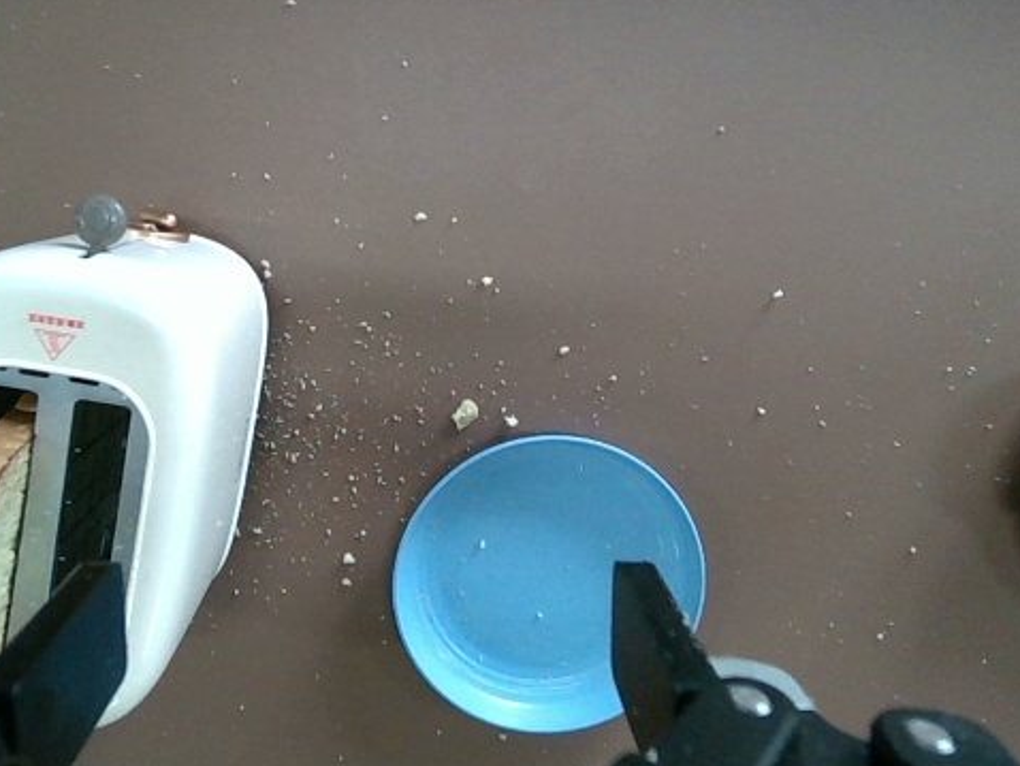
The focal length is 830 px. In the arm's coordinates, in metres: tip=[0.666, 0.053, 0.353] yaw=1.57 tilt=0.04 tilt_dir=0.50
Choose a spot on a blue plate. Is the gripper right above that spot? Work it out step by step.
Blue plate: at (513, 545)
Going straight down, the gripper lands at: (396, 295)
Error right in the picture ~ 0.072 m
Error up in the picture ~ -0.164 m
Picture right, in the arm's axes = (cos(yaw), sin(yaw)) = (cos(1.57), sin(1.57)) = (0.001, 1.000)
Picture up, in the arm's axes = (-sin(yaw), cos(yaw)) = (-1.000, 0.001)
Move = error right * picture right + error up * picture up = 0.072 * (0.001, 1.000) + (-0.164) * (-1.000, 0.001) = (0.164, 0.072) m
Target = tip + move = (0.666, 0.053) + (0.164, 0.072) = (0.830, 0.125) m
Distance to move = sqrt(0.164**2 + 0.072**2) = 0.179 m
Lined up (within 0.02 m)? 0.179 >= 0.02, so no
